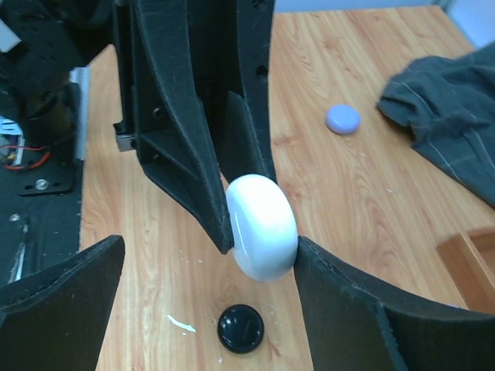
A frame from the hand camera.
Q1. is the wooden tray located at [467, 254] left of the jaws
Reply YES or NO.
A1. NO.

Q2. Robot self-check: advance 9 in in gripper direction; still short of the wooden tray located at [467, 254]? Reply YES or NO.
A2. NO.

